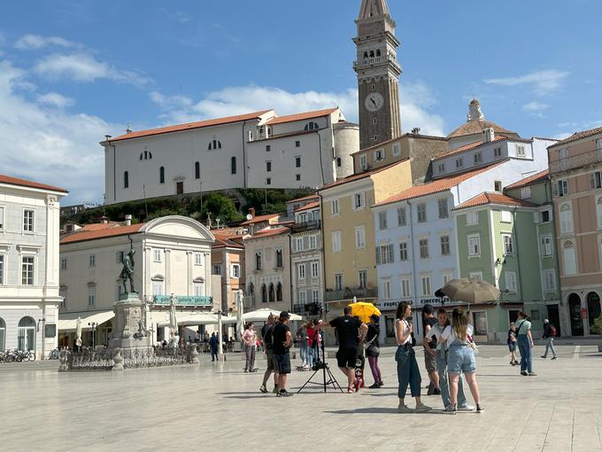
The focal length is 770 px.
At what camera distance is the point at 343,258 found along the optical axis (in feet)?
201

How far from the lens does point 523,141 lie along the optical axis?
57219mm

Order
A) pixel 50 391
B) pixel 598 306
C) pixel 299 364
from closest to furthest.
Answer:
pixel 50 391 → pixel 299 364 → pixel 598 306

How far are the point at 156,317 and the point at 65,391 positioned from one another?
4173 cm

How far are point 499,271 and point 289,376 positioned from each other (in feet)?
98.7

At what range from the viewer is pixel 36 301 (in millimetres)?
49062

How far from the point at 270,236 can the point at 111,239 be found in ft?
43.7

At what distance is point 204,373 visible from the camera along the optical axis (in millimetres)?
26234

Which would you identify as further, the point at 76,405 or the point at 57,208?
the point at 57,208

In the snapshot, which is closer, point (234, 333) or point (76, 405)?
point (76, 405)

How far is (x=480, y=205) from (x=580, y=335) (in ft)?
33.9

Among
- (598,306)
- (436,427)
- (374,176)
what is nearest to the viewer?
(436,427)

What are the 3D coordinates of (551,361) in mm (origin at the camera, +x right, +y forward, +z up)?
(8580, 26422, -4615)

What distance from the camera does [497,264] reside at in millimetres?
49938

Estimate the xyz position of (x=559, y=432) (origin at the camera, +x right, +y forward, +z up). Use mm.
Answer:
(3264, 9742, -2606)

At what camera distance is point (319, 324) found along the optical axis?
1683cm

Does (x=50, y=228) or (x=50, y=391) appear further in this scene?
(x=50, y=228)

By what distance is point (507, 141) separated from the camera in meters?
55.8

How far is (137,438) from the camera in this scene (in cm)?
1049

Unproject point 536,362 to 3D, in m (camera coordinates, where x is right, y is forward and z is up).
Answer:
(7.96, 26.17, -4.60)

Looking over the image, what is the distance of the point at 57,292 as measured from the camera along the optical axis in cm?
5044

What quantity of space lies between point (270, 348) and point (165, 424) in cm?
575

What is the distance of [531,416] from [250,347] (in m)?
15.5
